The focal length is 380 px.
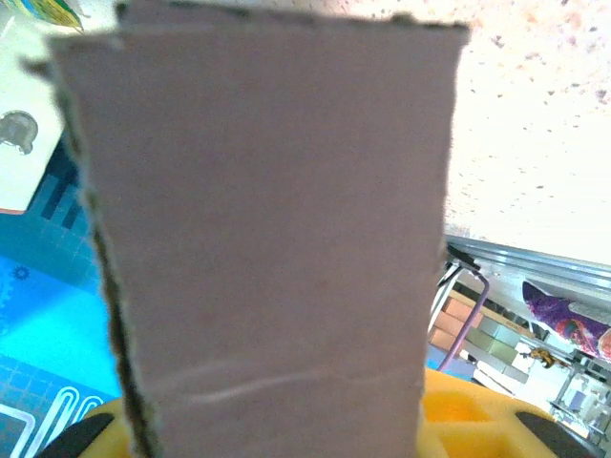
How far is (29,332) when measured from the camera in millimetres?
771

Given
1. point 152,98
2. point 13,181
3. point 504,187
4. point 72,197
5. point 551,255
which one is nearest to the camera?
point 152,98

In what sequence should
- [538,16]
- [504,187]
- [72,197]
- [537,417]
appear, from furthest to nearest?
[72,197], [504,187], [538,16], [537,417]

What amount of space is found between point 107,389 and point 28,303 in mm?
245

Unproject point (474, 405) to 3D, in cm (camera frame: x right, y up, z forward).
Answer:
(2.9, -3.0, 6.4)

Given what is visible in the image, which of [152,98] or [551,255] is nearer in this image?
[152,98]

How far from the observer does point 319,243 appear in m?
0.050

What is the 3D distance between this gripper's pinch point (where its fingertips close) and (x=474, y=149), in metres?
0.133

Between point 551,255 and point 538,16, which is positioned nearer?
point 538,16

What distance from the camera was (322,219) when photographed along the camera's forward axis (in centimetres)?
5.0

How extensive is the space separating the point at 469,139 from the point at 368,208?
13.7 centimetres

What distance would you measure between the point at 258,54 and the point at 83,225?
861 mm

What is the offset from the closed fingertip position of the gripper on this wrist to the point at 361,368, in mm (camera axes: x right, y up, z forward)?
(7, 14, -37)

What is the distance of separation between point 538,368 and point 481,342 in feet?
4.828

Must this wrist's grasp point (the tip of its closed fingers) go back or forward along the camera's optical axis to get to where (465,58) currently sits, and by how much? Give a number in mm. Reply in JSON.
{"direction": "forward", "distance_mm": 22}

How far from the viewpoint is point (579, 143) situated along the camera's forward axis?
0.126m

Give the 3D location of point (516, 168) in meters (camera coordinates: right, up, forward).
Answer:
(0.096, 0.030, 0.170)

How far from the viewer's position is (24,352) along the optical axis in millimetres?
772

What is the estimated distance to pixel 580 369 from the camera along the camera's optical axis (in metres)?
2.104

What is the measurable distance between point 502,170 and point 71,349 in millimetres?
898

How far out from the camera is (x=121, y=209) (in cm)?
4.2

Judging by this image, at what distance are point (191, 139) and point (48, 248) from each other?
889 mm

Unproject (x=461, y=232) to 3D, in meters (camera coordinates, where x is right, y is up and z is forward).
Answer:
(0.150, 0.001, 0.362)

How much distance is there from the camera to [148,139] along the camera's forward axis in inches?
1.63

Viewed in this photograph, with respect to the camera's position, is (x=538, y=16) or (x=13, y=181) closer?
(x=538, y=16)

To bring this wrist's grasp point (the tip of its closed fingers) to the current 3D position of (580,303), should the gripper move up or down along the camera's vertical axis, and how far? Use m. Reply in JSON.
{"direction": "down", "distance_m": 0.036}

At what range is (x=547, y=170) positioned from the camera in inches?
6.12
